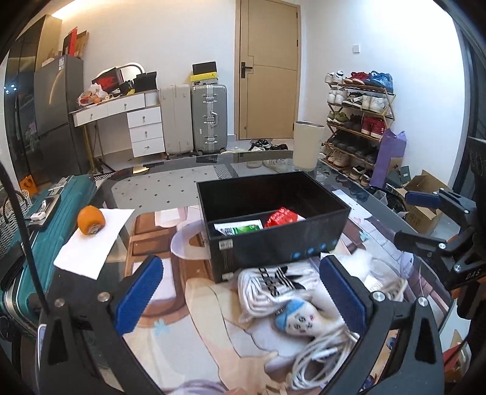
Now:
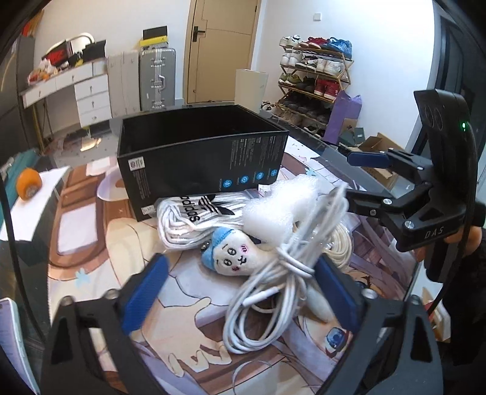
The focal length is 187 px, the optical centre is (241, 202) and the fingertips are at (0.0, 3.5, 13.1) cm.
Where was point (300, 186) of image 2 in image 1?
[359, 264]
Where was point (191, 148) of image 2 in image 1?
[274, 232]
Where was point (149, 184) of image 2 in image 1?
[233, 258]
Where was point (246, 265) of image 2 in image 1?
[311, 329]
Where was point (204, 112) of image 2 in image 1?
[274, 181]
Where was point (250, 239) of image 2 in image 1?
[316, 309]
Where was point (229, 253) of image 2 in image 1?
[299, 320]
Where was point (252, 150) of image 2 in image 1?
[320, 228]
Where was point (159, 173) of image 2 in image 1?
[243, 250]
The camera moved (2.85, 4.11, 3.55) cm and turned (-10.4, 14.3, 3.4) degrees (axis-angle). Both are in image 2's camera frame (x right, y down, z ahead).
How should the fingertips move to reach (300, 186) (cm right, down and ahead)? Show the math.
Match in image 1: (359, 264)
Lens distortion: too large to triangulate
Estimated depth ~ 15.8 cm
Right of the camera = (x - centre x) * depth / focal length = (300 - 241) * 15.8 / 187 = 5.0 cm
Down from the camera = (y - centre y) * depth / focal length = (186 - 202) * 15.8 / 187 = -1.4 cm
From the fingertips = (right, down, depth) - fingertips = (5.0, -1.4, 15.8) - (0.0, 3.5, 13.1) = (5.0, -4.9, 2.7) cm
Between the fingers? no
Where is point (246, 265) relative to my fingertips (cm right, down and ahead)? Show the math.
Match in image 1: (311, 329)
Lens distortion: too large to triangulate
Estimated depth ~ 12.5 cm
Right of the camera ~ 0.3 cm
Down from the camera ~ 4.4 cm
From the fingertips = (right, down, depth) - fingertips = (0.3, 4.4, 12.5) - (0.0, 3.5, 13.1) = (0.3, 0.9, -0.6) cm
Between the fingers? yes
